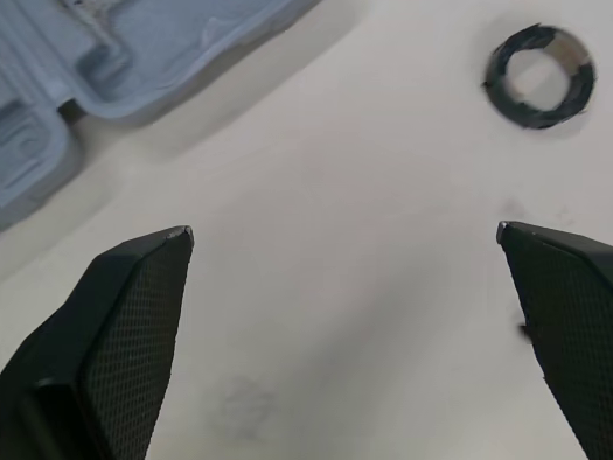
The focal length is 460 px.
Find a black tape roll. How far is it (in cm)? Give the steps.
Location: (555, 42)
Edge pixels: (517, 32), (561, 121)
Span in pixels = sqrt((561 - 517)^2 + (121 - 32)^2) = 99 px
Real span: about 4.4 cm
Depth = focal length * real span / span in pixels = 460 * 4.4 / 99 = 20.4 cm
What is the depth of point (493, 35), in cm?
20.7
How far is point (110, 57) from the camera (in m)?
0.18
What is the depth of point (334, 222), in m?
0.18
